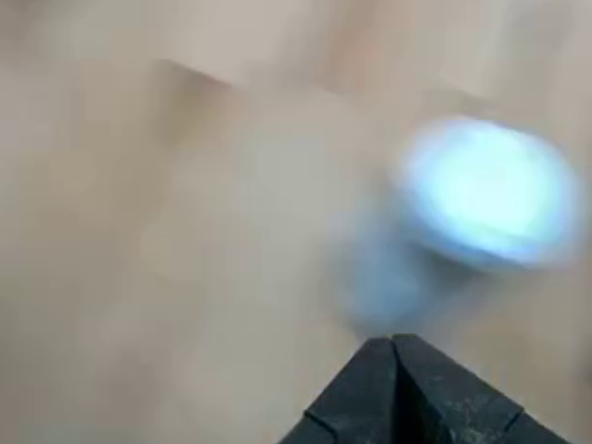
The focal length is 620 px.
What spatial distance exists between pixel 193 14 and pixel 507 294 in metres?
0.212

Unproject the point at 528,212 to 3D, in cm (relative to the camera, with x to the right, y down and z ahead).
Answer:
(7.1, -0.3, 18.6)

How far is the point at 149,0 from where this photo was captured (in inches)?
12.70

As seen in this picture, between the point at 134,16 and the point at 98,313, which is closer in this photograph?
the point at 98,313

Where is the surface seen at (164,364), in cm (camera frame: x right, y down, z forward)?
(-5.5, 6.0, 25.8)

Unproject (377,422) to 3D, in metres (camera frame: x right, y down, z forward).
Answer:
(0.010, 0.023, 0.070)

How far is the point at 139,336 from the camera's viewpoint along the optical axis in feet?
0.856

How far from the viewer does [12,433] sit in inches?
9.47

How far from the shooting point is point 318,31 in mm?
333

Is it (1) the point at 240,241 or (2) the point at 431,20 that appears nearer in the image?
(1) the point at 240,241

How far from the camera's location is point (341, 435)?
6.7cm

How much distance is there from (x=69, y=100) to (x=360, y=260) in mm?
154

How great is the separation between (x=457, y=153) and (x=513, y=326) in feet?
0.435

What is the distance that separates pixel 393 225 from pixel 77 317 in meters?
0.148

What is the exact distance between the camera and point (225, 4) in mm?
329

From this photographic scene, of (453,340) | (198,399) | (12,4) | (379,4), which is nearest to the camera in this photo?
(198,399)

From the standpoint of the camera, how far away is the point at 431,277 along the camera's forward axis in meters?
0.290

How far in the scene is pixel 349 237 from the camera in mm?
292

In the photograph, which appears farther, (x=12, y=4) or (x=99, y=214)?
(x=12, y=4)

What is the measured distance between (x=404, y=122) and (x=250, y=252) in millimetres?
107

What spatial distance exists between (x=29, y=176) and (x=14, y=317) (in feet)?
0.207

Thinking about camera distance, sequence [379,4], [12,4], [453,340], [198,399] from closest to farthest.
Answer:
[198,399]
[453,340]
[12,4]
[379,4]

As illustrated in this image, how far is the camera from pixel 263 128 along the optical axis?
30.5 centimetres
